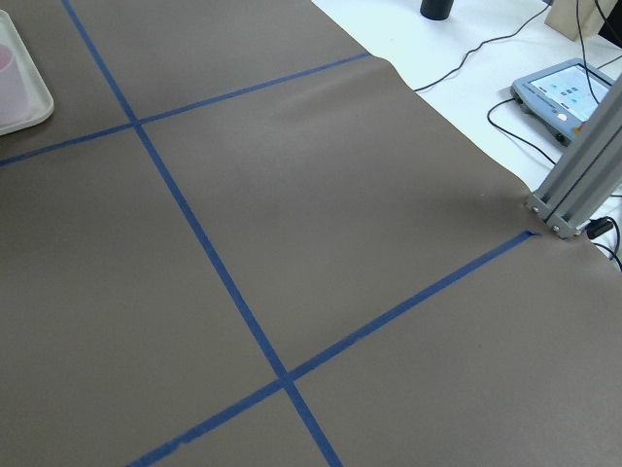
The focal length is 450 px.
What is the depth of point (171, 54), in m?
0.702
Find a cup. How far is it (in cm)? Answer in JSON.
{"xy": [14, 96], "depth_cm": 55.0}
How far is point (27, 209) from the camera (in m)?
0.504
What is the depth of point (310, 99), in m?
0.666
